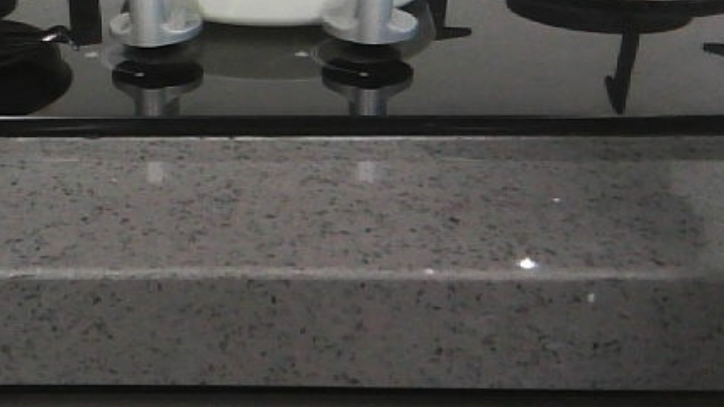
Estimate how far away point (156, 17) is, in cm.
34.7
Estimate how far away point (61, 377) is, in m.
0.245
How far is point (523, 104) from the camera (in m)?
0.855
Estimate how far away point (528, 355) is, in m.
0.240
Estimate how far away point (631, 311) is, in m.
0.233
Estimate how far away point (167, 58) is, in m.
0.362
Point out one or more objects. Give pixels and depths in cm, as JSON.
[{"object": "black glass cooktop", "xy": [90, 53], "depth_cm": 83.7}]
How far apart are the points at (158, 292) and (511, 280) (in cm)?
9.8
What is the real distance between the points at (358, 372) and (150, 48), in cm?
17.5
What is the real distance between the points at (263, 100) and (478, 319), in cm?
63.5
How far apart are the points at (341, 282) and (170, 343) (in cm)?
5.3
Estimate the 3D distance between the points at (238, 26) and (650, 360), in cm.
23.2
